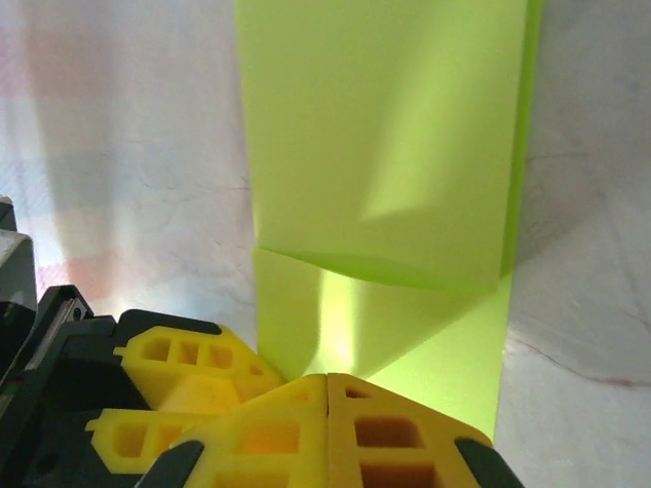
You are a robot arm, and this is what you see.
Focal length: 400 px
How far away does the spot at (255, 99) sit from the point where this was shot? I need it in meters. -> 0.142 meters.
Tell me the distance from the camera to the spot at (607, 382). I need it in meters. -> 0.089 meters.
Next: depth of the spot at (241, 230) minus depth of the spot at (564, 105). I need it in meters. -> 0.087 meters.
In terms of depth, which comes first from the camera: the spot at (571, 181) or the spot at (334, 440)? -> The spot at (334, 440).
Camera-to-spot at (374, 441) range? I need it in meters. -> 0.073 meters.
how far is the spot at (374, 441) from the spot at (334, 440) in real life
I need it in meters. -> 0.013 meters.
